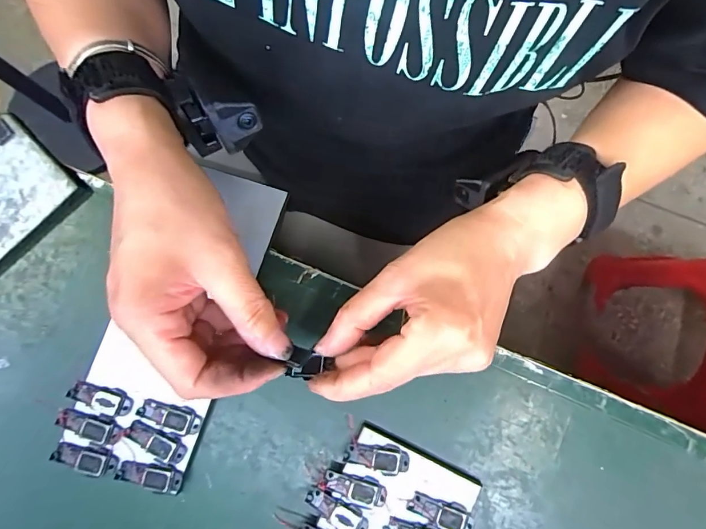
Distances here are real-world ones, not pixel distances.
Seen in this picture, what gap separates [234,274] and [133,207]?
0.054m

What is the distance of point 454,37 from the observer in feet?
0.687

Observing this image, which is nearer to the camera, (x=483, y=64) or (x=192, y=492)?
(x=483, y=64)

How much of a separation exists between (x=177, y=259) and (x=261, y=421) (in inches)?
5.23

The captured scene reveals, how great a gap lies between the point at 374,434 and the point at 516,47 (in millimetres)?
235

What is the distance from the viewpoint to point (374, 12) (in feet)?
0.713

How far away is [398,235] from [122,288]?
292mm

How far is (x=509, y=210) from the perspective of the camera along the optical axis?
0.780 feet

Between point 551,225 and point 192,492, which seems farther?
point 192,492

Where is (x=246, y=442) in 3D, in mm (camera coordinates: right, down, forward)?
(-67, 113, 284)

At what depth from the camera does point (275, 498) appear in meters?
0.275

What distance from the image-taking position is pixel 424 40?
21.8 cm

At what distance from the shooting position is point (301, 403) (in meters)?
0.290

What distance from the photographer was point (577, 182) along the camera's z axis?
0.240m

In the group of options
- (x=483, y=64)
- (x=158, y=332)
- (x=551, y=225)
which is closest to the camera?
(x=158, y=332)

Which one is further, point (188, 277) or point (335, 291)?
point (335, 291)

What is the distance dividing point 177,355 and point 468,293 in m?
0.138

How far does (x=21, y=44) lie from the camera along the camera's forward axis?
3.547ft

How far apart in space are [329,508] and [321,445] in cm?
3.6

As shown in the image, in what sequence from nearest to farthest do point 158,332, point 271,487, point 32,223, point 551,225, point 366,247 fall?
point 158,332 < point 551,225 < point 271,487 < point 32,223 < point 366,247

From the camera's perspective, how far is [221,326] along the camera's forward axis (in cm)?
25.8

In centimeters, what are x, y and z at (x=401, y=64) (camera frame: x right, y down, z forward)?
(2.7, -11.0, 23.6)

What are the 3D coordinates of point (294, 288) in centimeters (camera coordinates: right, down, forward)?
(-3.9, 1.6, 29.5)
